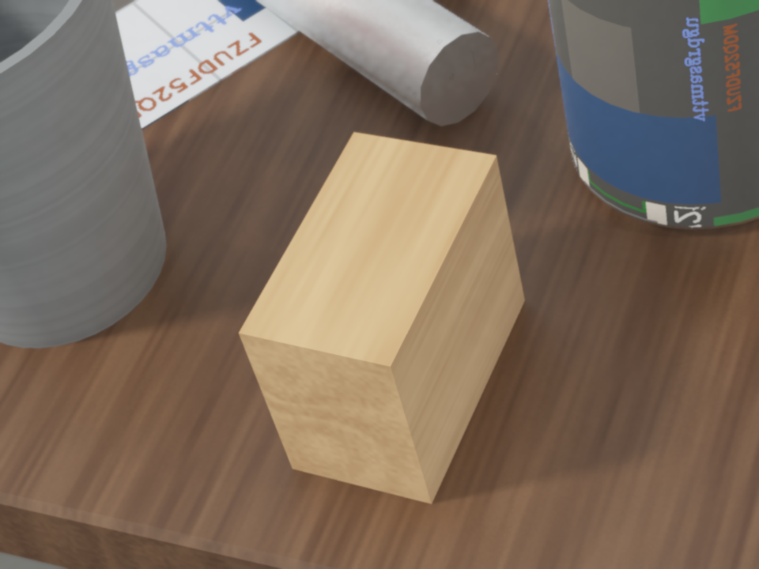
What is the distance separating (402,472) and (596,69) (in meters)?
0.100

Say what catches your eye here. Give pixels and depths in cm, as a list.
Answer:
- block [387,314]: 34.8 cm

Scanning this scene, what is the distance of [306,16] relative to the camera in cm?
46.7

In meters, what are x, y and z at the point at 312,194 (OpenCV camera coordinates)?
(-0.017, -0.024, 0.446)

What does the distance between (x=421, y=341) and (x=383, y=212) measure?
32 millimetres

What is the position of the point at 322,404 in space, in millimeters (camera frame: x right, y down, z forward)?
(-12, 25, 361)

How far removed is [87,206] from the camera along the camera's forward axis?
396 mm

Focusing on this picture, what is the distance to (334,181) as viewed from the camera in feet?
1.236

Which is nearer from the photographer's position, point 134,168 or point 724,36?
point 724,36

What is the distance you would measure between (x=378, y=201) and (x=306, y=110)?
104 mm

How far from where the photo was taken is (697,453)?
371 millimetres

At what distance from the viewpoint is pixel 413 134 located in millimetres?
453

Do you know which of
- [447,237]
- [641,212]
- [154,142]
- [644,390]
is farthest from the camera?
[154,142]

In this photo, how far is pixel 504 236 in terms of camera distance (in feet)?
1.270

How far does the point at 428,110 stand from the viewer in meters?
0.442

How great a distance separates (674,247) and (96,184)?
13.8 centimetres

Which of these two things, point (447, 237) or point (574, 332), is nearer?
point (447, 237)

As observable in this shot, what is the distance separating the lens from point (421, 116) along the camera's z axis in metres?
0.458
